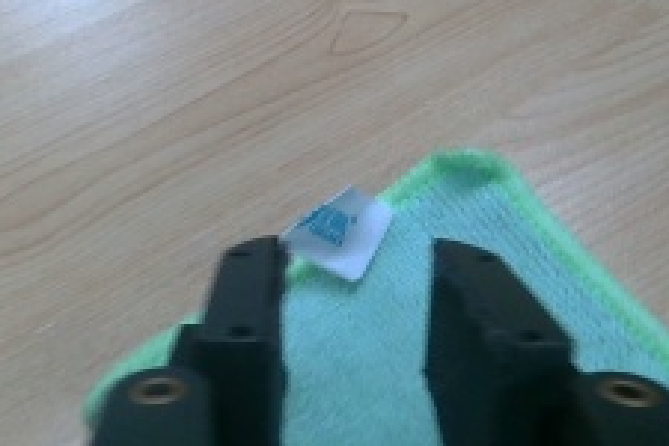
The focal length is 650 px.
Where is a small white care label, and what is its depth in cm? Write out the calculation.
Location: (334, 236)
Opposite edges: (311, 214), (375, 246)
Size in the image = √((375 − 311)² + (246 − 214)²) = 72 px
Real size ≈ 1.9 cm
Distance = focal length × real size / size in the image = 650 × 1.9 / 72 = 17.2 cm
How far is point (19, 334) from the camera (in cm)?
15.7
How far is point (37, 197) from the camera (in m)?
0.174
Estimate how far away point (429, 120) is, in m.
0.193
